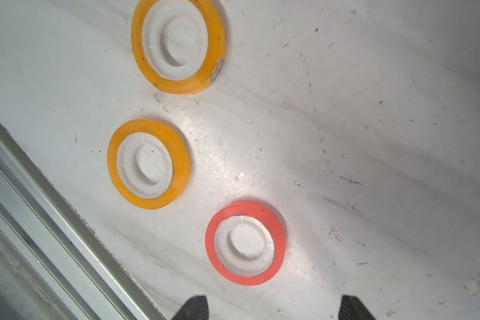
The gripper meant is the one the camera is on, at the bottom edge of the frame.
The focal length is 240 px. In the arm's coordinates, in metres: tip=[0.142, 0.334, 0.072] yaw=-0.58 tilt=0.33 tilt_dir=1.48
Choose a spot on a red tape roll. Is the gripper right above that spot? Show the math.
Red tape roll: pixel (245, 243)
Spot straight below the gripper: (290, 241)
Offset right in the picture ≈ -0.030 m
Offset up in the picture ≈ -0.003 m
Picture right, in the arm's axes = (cos(yaw), sin(yaw)) = (cos(-0.58), sin(-0.58)) = (0.836, -0.548)
Picture up, in the arm's axes = (-sin(yaw), cos(yaw)) = (0.548, 0.836)
Move = offset right × picture right + offset up × picture up = -0.030 × (0.836, -0.548) + (-0.003) × (0.548, 0.836) = (-0.027, 0.014) m
Goal = tip + move = (0.142, 0.334) + (-0.027, 0.014) = (0.115, 0.348) m
Distance to move = √((-0.027)² + 0.014²) = 0.030 m
Lined up (within 0.02 m)? 0.030 ≥ 0.02, so no
